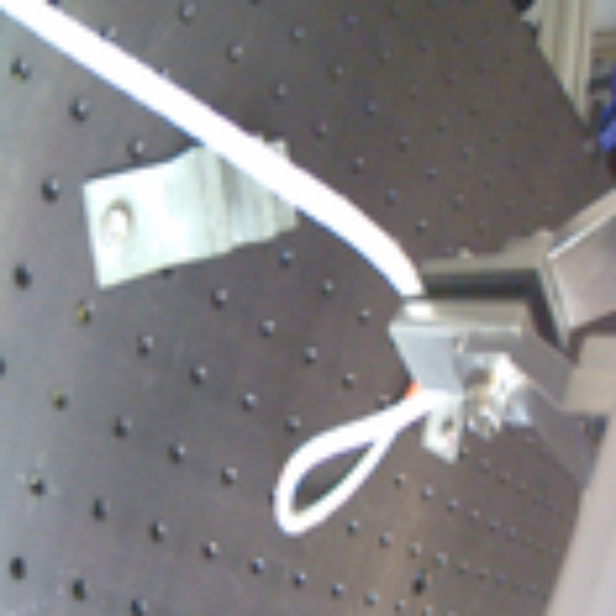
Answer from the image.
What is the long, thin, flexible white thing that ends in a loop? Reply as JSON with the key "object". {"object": "cable or cord"}
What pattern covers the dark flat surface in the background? It is covered with a regular grid of small round holes.
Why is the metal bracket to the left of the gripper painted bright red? It isn't red; it's silvery grey.
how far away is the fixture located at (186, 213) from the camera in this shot 0.205m
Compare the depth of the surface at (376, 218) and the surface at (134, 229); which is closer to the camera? the surface at (134, 229)
